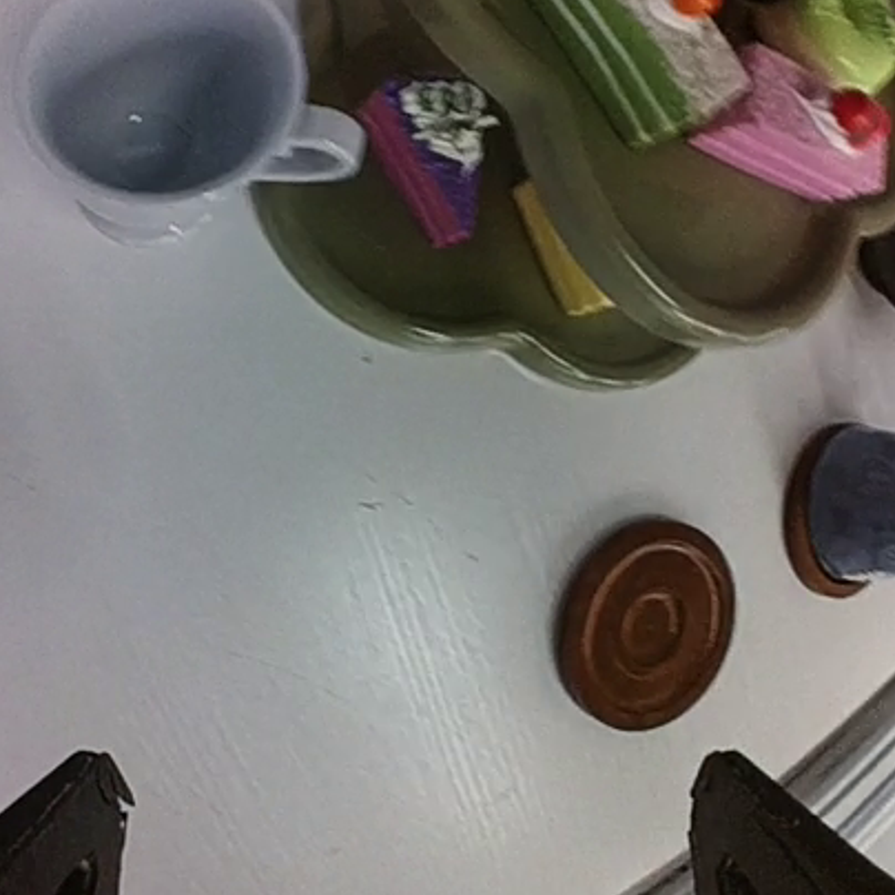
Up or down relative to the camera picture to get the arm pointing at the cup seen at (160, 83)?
Looks like up.
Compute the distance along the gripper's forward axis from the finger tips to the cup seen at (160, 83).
Approximately 21.1 cm.
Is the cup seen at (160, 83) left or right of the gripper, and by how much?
Approximately 9.1 cm to the left.
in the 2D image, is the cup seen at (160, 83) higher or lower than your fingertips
The cup seen at (160, 83) is higher in the 2D image.
